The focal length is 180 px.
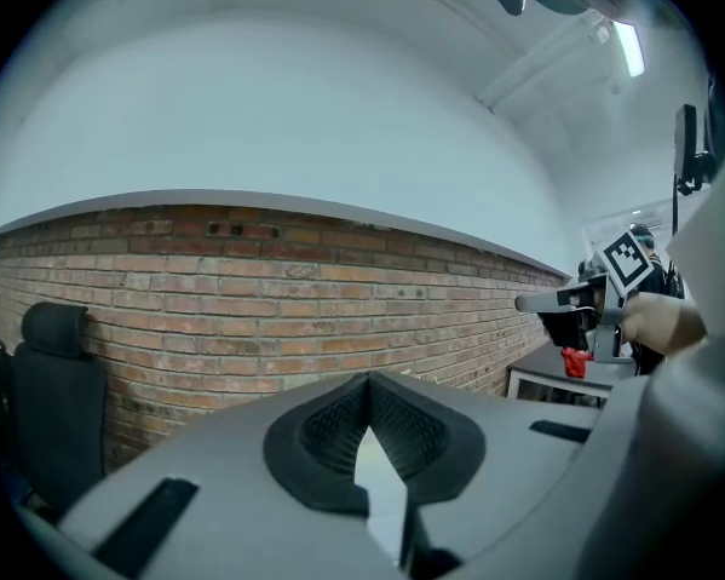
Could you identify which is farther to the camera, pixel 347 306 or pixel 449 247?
pixel 449 247

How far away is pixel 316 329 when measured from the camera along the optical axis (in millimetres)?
553

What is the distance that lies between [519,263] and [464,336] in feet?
2.73

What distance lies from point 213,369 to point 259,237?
0.42 meters

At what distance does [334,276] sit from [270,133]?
469 millimetres

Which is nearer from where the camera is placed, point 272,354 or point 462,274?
point 272,354

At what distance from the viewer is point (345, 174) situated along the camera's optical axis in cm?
45.7

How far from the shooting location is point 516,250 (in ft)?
2.65

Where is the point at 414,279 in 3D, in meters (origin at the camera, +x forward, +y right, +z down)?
(0.702, 0.205, -0.043)

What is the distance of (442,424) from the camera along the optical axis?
5.8 centimetres

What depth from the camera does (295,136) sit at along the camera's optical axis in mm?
405

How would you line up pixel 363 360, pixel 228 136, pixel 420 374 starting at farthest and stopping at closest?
pixel 420 374, pixel 363 360, pixel 228 136

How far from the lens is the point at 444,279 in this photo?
76.6 centimetres

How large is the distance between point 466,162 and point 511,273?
0.78 meters

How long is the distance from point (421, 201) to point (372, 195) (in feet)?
0.60

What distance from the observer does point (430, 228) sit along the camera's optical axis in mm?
610

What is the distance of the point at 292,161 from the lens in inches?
15.88

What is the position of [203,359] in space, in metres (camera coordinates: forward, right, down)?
(0.421, -0.465, 0.206)

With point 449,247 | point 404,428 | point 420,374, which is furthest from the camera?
point 449,247

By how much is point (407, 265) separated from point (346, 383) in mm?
640

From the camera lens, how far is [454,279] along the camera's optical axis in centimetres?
78.9

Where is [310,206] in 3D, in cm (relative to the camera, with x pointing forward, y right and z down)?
(46.7, -14.4, -23.1)

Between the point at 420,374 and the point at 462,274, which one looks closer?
the point at 420,374
